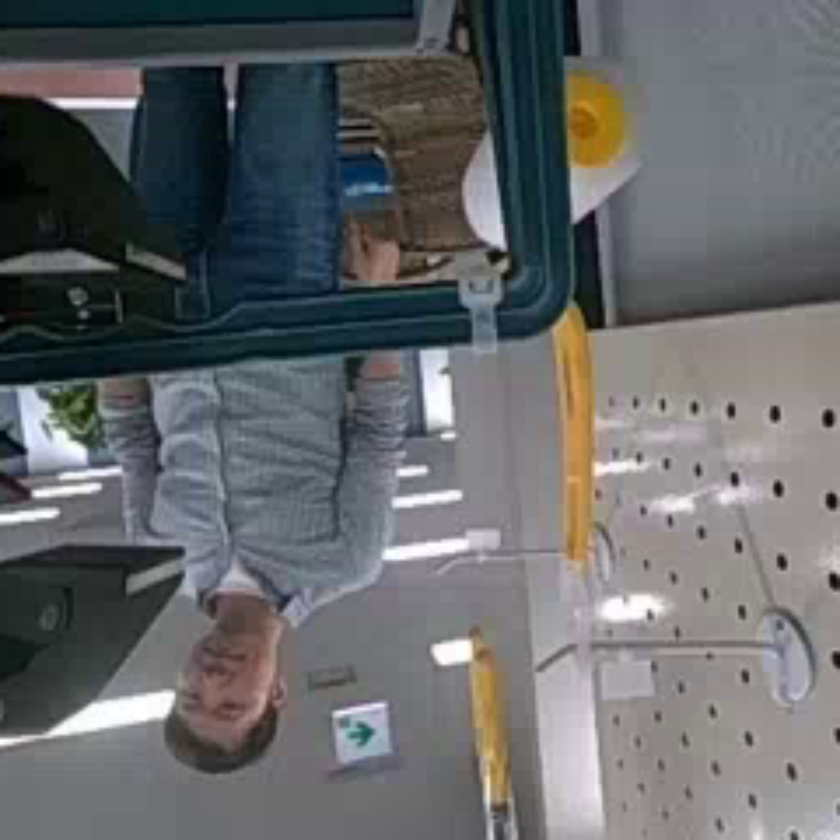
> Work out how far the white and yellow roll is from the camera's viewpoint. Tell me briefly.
Estimated at 21.3 centimeters.
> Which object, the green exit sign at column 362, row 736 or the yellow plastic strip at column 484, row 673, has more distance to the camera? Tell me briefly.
Farther: the green exit sign
